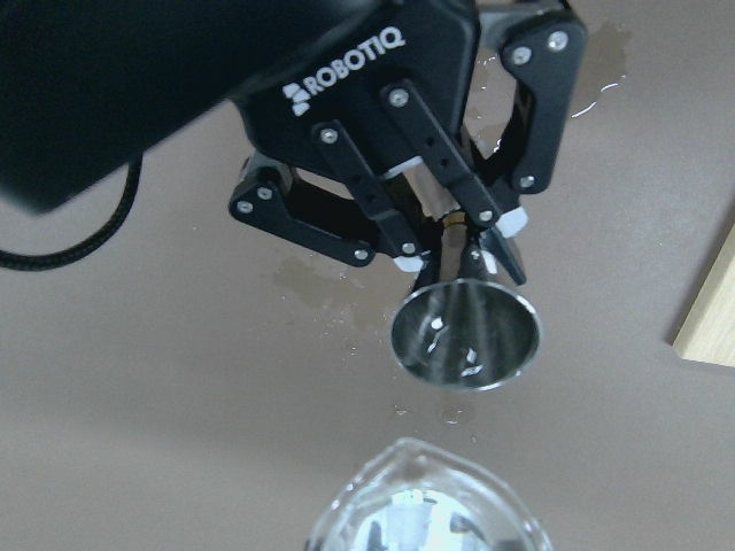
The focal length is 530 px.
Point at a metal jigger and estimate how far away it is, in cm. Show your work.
Pixel: (465, 333)
Edges: (391, 334), (540, 334)
Size in pixels = 540 - 391 = 149 px
Real size: about 4.7 cm
Depth = focal length * real size / size in pixels = 530 * 4.7 / 149 = 16.7 cm
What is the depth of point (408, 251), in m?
0.207
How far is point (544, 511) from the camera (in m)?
0.523
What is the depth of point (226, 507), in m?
0.538
